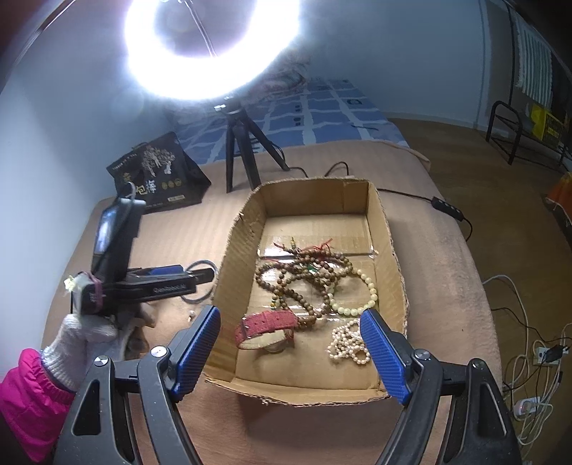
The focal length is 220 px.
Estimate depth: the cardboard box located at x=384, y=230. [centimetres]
~22.6 centimetres.
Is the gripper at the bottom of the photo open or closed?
The gripper is open.
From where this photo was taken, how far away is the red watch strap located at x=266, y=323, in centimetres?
~18.0 centimetres.
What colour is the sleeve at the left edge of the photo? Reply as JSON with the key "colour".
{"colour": "pink"}
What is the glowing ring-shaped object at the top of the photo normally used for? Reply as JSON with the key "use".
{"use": "lighting a subject or scene"}
